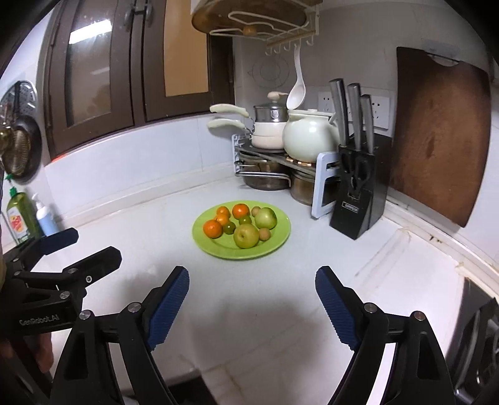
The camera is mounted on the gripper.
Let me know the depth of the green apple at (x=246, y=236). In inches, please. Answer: approximately 14.1in
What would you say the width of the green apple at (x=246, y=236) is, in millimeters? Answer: approximately 49mm
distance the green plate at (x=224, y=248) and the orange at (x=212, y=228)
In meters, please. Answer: approximately 0.052m
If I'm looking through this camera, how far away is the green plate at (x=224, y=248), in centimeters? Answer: approximately 37.6cm
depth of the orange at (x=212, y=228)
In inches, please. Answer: approximately 15.6in
